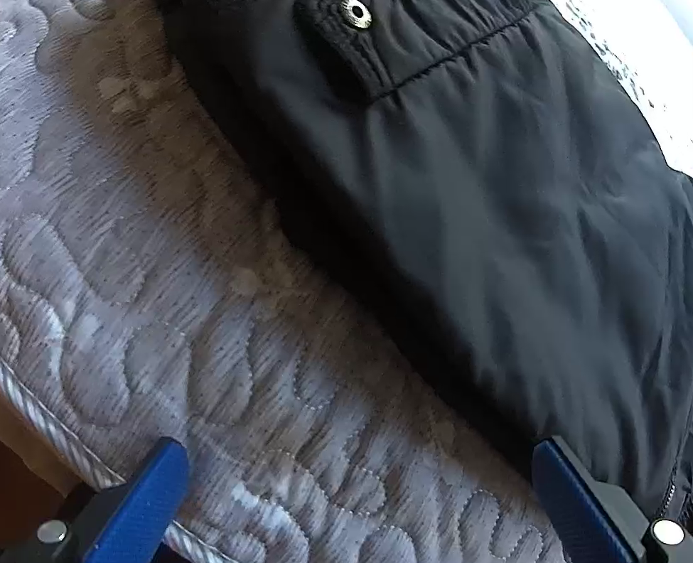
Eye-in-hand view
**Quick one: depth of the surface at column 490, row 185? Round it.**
6 inches.

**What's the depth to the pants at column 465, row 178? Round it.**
6 inches.

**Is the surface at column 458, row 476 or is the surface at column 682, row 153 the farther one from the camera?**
The surface at column 682, row 153.

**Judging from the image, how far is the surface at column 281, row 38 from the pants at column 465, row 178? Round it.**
3 inches.

